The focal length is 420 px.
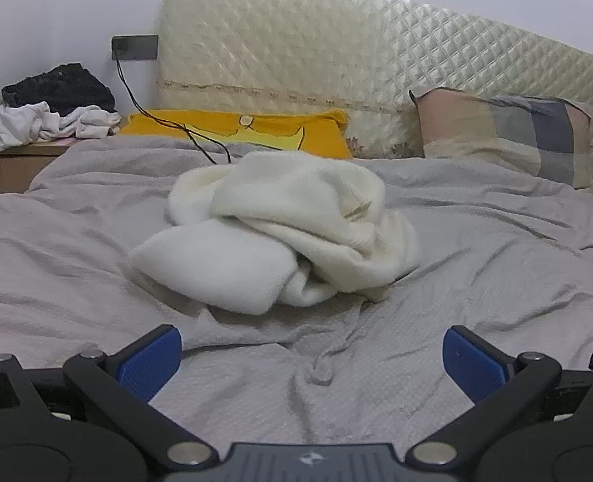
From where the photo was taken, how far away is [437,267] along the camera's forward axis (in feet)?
1.998

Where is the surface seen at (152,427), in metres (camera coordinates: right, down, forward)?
(-0.026, 0.034, 0.068)

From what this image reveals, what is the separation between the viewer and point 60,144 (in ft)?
3.425

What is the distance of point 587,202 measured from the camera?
99.2cm

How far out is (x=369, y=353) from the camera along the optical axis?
420mm

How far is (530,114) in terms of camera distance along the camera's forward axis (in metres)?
1.196

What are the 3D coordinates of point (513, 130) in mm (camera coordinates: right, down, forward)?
(693, -353, 1179)

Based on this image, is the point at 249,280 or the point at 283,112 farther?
the point at 283,112

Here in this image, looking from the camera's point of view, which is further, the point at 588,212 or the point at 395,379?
the point at 588,212

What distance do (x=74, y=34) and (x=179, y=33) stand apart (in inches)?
18.86

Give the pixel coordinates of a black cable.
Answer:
(181,127)

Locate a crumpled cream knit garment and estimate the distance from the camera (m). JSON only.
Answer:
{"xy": [278, 231], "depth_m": 0.490}

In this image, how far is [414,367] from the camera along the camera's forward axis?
0.393m

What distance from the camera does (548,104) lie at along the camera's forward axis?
120.0 cm

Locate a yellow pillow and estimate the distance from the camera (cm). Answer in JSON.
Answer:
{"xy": [236, 131], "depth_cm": 111.6}

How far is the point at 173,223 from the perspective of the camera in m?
0.699

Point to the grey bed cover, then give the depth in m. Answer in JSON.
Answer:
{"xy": [509, 262], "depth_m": 0.654}

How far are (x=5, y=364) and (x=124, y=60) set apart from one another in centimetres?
153.9

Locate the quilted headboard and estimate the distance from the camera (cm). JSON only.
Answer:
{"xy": [370, 62], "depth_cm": 125.5}

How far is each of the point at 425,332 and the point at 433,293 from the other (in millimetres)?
97

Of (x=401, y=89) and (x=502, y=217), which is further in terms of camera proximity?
(x=401, y=89)

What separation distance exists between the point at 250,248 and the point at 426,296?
9.51 inches

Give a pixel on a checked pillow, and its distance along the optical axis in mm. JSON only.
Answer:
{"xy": [509, 134], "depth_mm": 1174}
